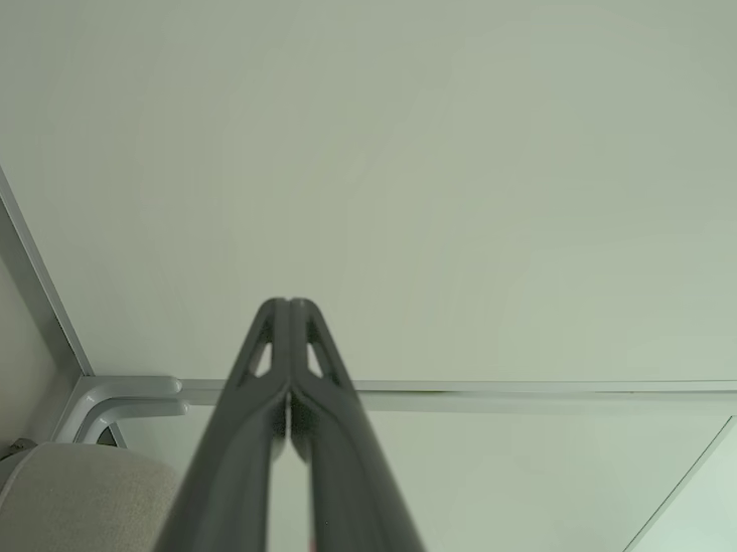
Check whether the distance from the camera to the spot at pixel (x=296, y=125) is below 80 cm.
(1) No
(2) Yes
2

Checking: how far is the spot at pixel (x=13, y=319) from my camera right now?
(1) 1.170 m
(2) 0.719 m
2

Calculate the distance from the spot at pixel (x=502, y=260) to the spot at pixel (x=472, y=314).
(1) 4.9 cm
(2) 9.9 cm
2

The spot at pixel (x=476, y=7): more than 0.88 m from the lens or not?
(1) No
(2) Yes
1

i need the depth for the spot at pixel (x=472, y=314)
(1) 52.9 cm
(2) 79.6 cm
2

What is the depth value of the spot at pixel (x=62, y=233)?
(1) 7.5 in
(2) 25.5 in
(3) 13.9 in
2

